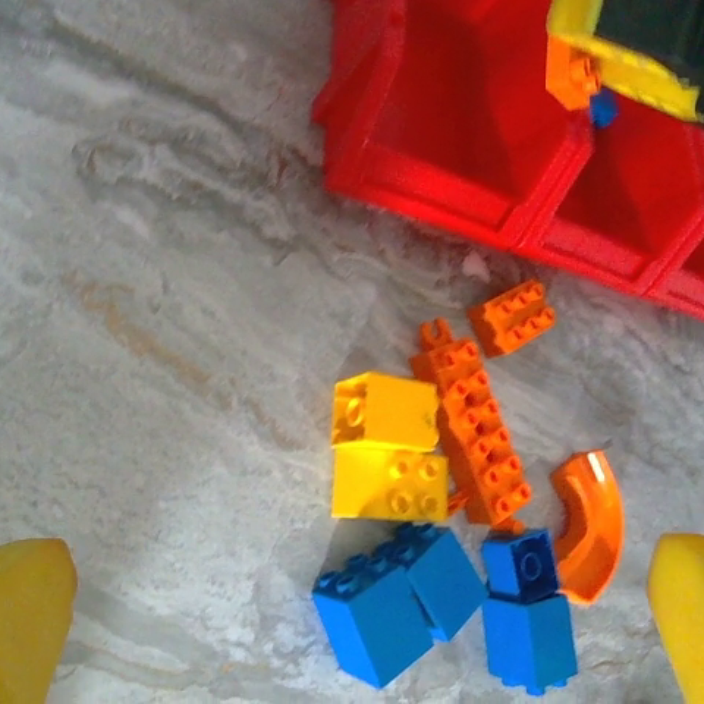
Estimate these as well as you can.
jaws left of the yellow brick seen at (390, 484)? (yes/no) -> yes
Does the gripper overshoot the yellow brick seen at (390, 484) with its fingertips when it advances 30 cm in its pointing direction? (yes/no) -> yes
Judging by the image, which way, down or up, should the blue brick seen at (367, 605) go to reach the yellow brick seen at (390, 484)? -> up
